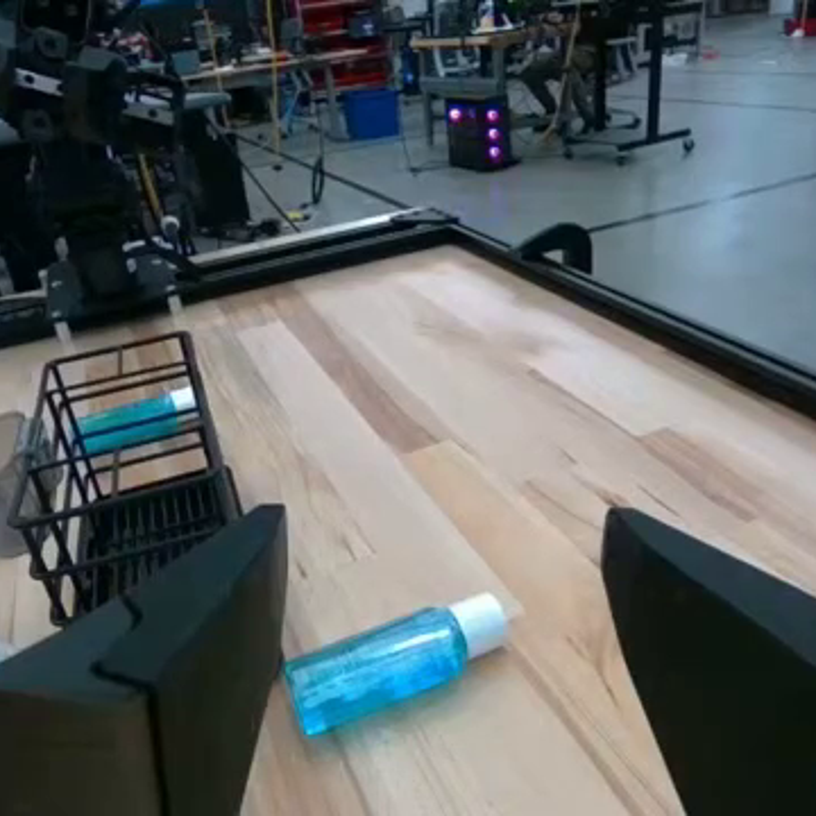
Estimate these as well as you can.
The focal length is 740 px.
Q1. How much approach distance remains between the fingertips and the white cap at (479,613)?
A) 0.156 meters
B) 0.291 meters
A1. A

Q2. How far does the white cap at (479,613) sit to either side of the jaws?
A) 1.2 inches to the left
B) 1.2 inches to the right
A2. B

